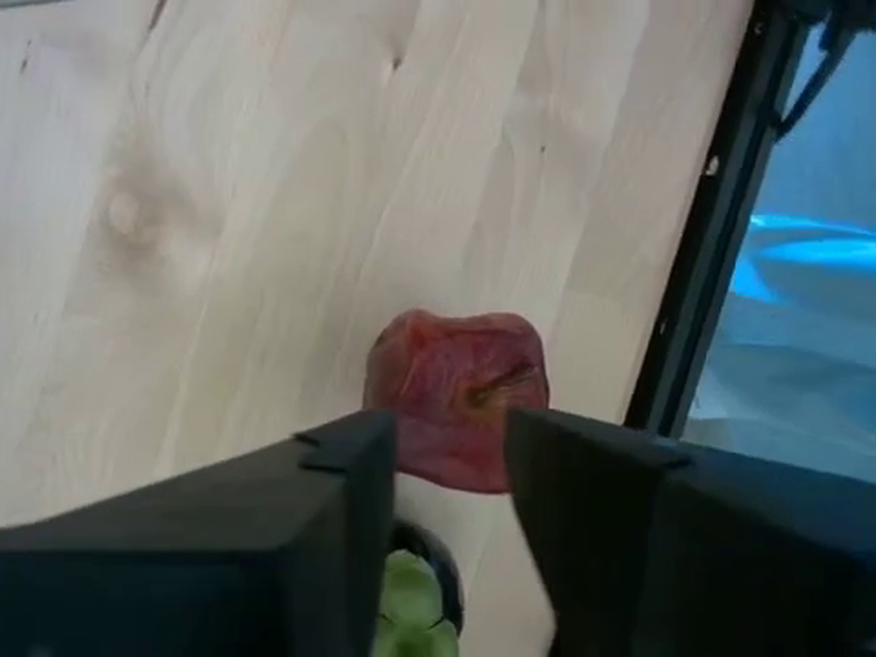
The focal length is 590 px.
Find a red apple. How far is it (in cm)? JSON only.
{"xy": [455, 371], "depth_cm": 17.5}
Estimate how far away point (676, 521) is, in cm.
5.9
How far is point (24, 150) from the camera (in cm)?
21.1
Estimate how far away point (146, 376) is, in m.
0.23
